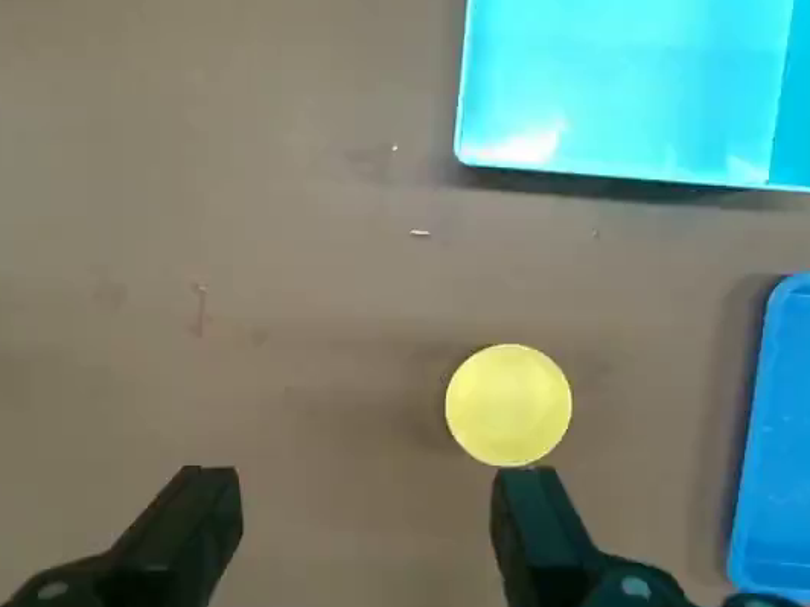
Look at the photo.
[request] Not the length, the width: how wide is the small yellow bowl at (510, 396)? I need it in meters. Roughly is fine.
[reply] around 0.12m
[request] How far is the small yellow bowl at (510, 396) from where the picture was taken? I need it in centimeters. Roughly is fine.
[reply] around 58cm
